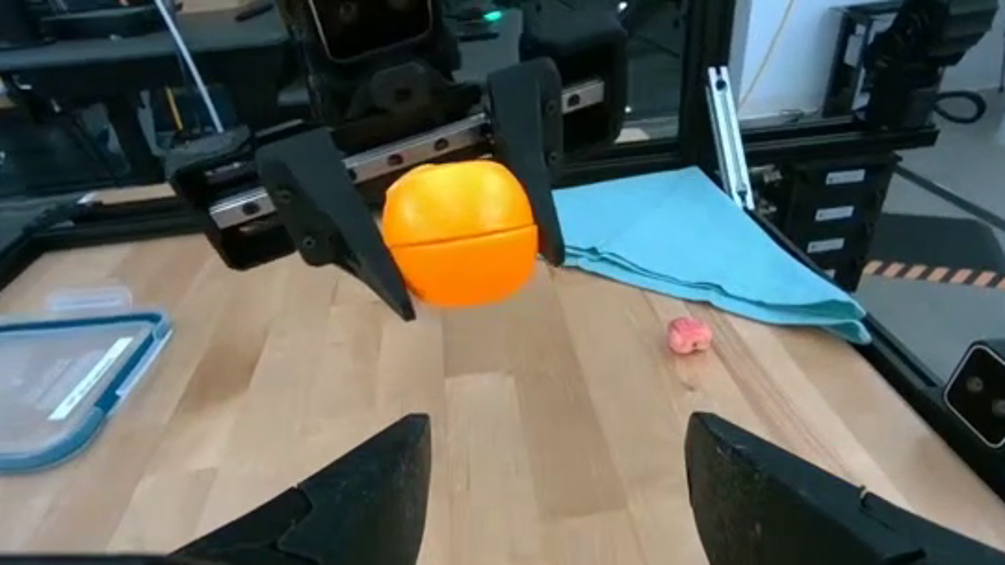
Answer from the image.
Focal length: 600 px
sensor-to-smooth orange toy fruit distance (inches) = 8
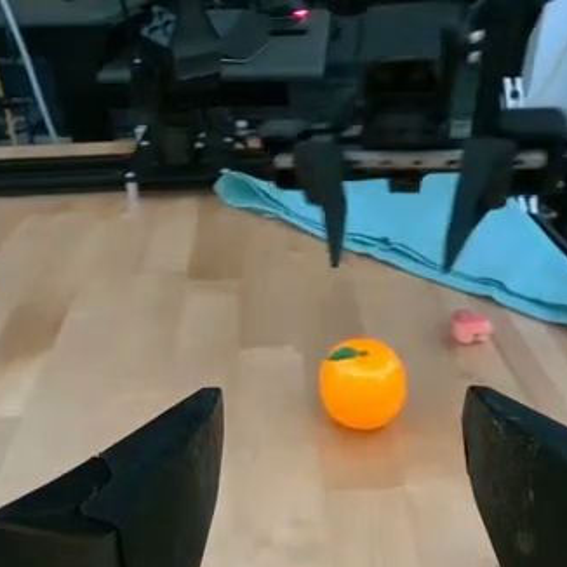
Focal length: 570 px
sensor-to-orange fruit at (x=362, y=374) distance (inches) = 13
